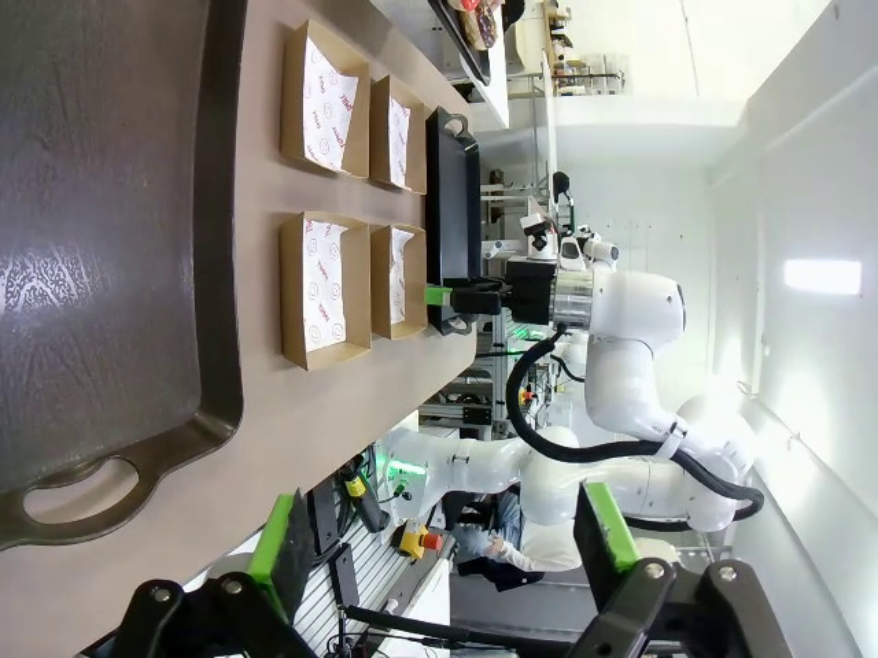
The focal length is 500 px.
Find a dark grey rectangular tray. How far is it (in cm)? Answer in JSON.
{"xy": [120, 366], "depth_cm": 26.4}
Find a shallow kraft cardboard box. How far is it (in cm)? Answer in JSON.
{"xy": [354, 239], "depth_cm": 54.1}
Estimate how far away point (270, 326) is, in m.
0.423
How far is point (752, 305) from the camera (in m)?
3.438
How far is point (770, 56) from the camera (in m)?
2.895
